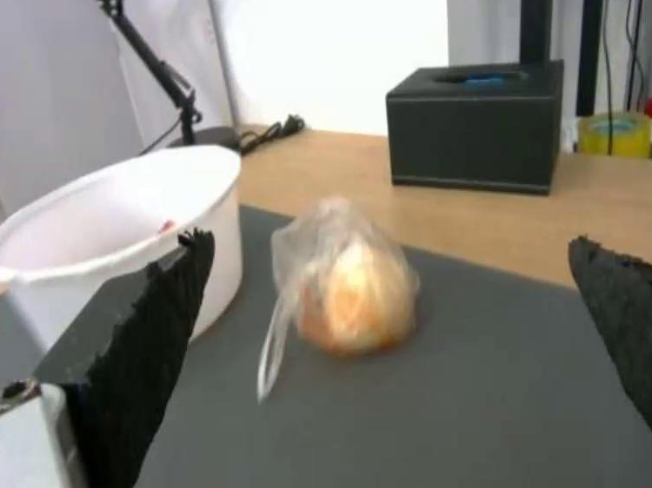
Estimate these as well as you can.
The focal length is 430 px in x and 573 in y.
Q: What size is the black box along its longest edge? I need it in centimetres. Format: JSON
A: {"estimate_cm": 20.1}
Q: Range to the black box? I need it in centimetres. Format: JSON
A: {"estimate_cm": 50.6}
